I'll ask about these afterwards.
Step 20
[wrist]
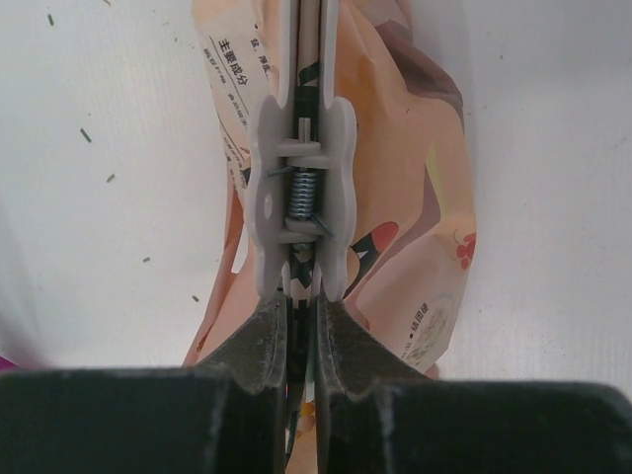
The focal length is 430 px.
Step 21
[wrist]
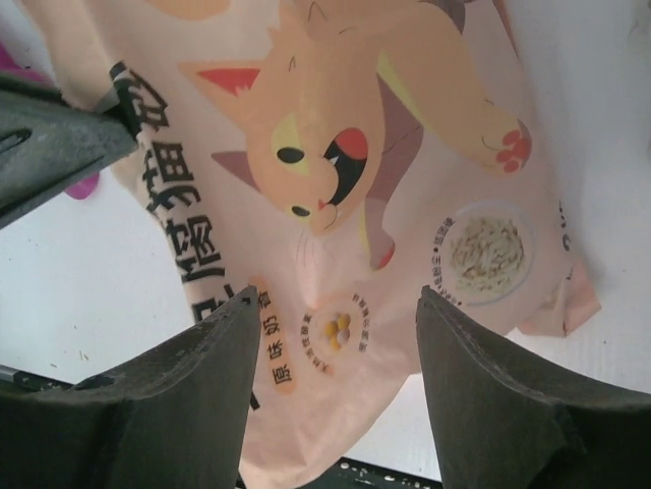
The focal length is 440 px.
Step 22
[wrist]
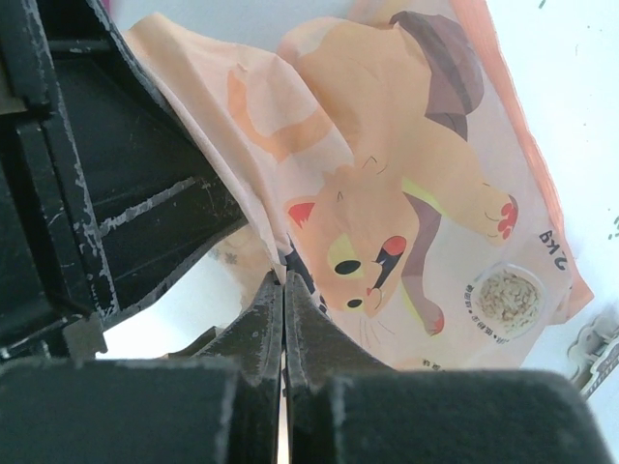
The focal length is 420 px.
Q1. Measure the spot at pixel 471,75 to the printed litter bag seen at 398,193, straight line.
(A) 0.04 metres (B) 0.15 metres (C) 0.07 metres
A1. C

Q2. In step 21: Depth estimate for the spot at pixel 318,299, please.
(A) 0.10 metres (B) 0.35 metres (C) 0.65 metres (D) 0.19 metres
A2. D

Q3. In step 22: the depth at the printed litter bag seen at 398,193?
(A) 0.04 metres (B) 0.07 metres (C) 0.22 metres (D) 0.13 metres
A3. C

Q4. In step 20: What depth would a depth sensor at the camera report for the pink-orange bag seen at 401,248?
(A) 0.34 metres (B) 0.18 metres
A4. B

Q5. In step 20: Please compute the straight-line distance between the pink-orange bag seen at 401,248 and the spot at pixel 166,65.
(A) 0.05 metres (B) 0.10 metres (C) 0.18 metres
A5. C

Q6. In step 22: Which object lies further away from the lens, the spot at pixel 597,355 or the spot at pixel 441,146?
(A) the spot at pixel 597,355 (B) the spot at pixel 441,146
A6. A

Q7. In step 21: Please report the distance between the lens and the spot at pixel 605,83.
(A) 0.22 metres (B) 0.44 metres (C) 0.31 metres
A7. A

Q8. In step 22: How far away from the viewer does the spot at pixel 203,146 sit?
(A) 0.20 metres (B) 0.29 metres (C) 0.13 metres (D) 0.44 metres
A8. C

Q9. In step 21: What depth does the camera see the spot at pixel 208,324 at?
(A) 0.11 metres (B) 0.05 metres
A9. A

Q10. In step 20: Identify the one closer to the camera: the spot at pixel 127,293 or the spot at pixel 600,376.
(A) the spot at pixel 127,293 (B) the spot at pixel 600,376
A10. B

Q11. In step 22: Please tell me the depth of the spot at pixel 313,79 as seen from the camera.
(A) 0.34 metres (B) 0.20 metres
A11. B

